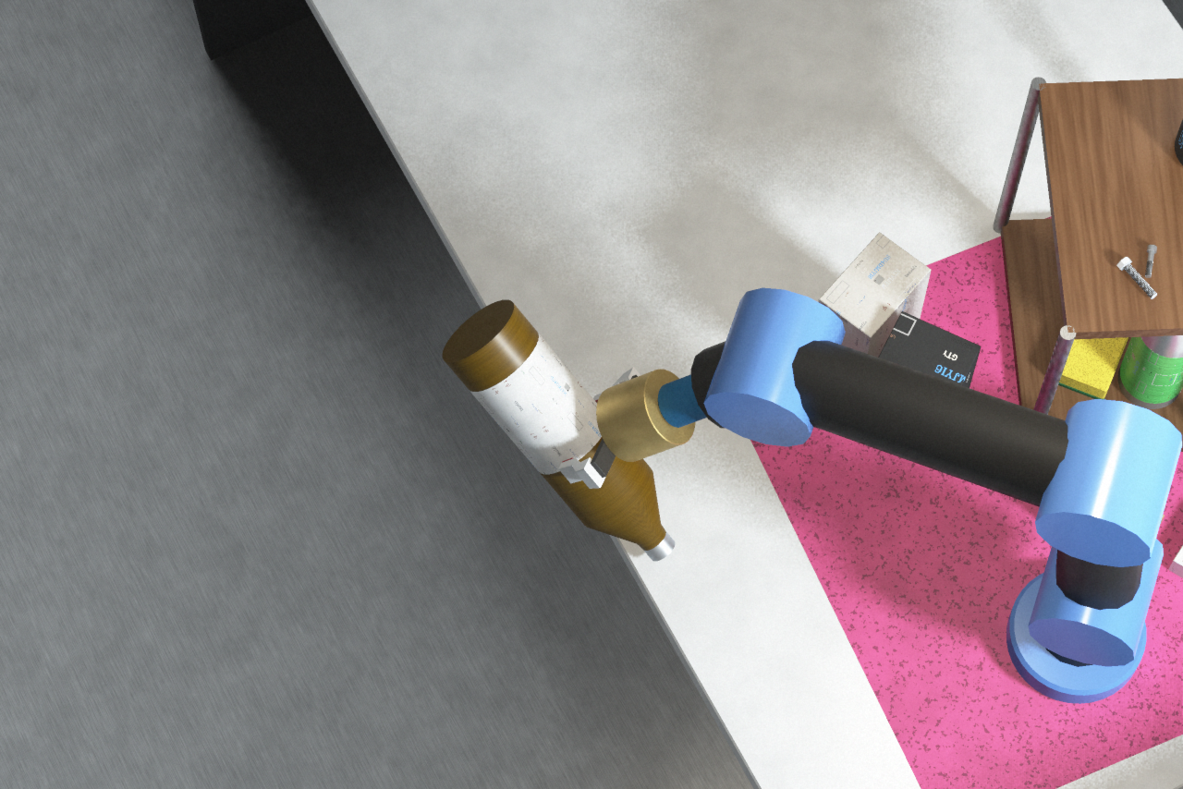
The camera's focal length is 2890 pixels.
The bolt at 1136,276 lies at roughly 2.72 m from the camera.
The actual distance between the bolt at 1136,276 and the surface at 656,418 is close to 0.47 m.
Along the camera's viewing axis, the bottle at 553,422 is 2.82 m out.
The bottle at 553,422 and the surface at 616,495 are 0.10 m apart.
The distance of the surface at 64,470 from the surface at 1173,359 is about 1.69 m.
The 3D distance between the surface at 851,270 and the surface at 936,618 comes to 0.36 m.
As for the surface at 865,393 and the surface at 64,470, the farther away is the surface at 64,470.
